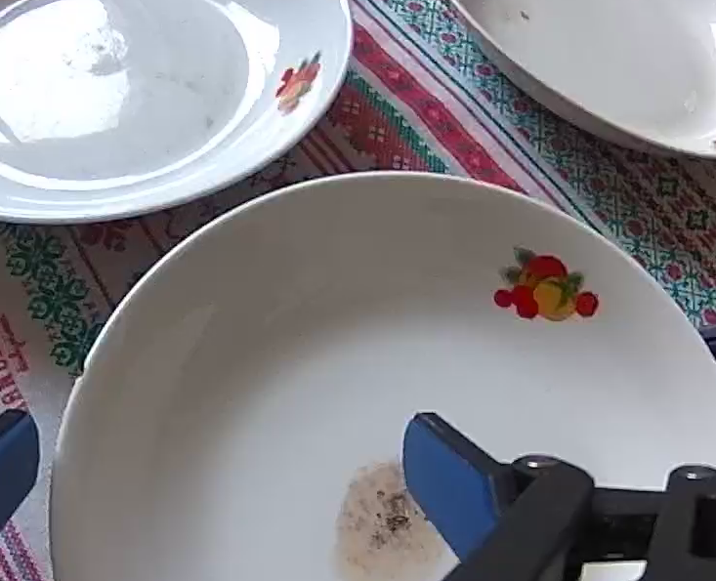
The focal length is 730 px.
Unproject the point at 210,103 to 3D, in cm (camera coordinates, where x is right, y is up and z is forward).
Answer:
(-5.2, 6.7, 25.1)

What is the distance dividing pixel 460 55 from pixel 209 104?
108mm

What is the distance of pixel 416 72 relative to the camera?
27.9cm

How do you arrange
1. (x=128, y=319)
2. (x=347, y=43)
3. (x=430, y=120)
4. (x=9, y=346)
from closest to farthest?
(x=128, y=319) < (x=9, y=346) < (x=347, y=43) < (x=430, y=120)

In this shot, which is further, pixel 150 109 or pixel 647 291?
pixel 150 109

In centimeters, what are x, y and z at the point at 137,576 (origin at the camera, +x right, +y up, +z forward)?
(-4.8, -6.6, 15.2)

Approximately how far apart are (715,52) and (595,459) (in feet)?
0.733

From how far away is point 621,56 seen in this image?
12.01 inches

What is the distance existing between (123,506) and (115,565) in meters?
0.014

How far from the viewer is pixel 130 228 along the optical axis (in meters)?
0.220

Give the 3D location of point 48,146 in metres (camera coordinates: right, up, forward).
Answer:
(-0.105, 0.049, 0.228)

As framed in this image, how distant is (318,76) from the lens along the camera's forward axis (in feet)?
0.751

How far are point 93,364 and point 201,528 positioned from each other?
0.050 meters

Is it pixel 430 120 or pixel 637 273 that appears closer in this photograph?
pixel 637 273

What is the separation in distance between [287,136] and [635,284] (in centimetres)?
11.2

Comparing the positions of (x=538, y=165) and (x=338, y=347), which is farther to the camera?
(x=538, y=165)

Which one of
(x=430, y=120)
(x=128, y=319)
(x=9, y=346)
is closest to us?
(x=128, y=319)

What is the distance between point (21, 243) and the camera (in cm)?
20.9

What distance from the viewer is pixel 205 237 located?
179 mm

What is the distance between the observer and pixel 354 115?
0.259 meters

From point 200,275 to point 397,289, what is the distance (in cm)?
6.1

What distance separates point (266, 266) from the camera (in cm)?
19.2

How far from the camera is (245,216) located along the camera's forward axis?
185mm
